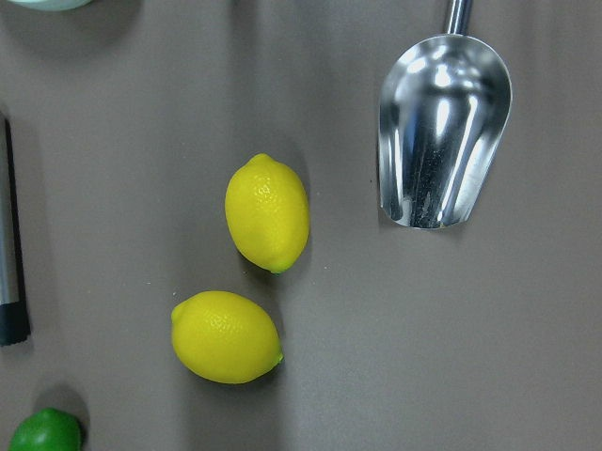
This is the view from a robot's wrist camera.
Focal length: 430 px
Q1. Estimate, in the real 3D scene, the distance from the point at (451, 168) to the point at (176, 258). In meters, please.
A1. about 0.243 m

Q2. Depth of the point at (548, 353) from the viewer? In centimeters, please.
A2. about 36.4 cm

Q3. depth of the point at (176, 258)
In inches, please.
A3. about 15.1 in

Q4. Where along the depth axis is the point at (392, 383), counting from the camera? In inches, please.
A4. about 14.7 in

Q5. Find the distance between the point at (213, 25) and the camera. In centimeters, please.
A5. about 37.9 cm

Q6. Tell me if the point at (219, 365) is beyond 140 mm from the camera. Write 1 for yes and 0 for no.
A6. 1

